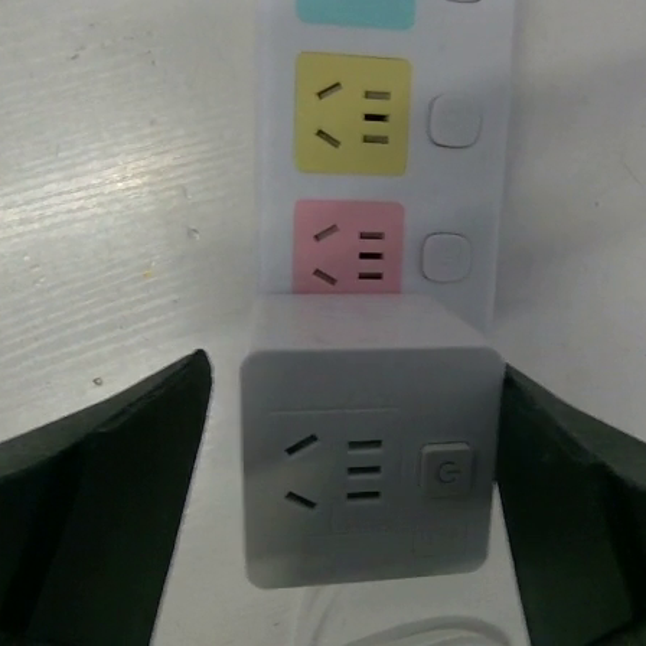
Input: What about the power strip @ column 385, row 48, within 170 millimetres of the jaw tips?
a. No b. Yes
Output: b. Yes
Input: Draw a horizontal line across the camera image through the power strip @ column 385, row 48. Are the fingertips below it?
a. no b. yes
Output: b. yes
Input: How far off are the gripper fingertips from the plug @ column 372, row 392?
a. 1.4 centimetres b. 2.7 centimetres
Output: b. 2.7 centimetres
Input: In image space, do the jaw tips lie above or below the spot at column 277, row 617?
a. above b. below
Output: a. above
